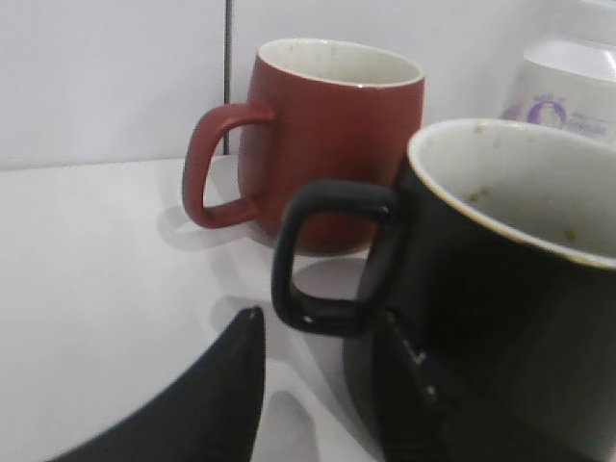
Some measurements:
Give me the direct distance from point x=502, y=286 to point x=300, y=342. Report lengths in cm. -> About 9.9 cm
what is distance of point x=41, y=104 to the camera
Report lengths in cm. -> About 25.6 cm
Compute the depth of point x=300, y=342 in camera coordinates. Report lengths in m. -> About 0.181 m
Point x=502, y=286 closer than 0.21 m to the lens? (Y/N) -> Y
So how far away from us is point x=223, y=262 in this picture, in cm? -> About 21.7 cm
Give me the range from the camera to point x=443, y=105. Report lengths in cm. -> About 36.8 cm
